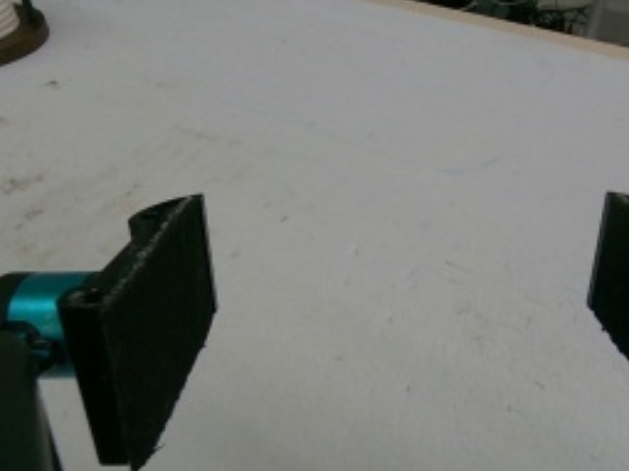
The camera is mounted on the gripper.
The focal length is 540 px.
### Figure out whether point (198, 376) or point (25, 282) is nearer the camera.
point (25, 282)

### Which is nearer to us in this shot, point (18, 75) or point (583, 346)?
point (583, 346)

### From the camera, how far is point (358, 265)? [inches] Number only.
9.6

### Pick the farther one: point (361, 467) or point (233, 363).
point (233, 363)

